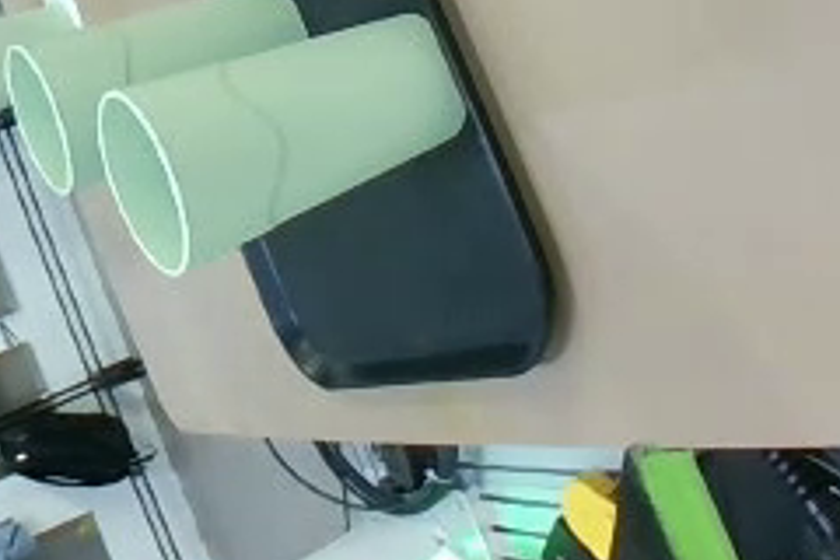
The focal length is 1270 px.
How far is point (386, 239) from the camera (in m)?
0.714
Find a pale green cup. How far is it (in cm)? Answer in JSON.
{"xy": [222, 152], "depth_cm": 53.1}
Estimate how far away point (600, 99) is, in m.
0.515
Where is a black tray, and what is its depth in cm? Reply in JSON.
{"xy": [418, 278], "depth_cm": 69.5}
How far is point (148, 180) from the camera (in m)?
0.598
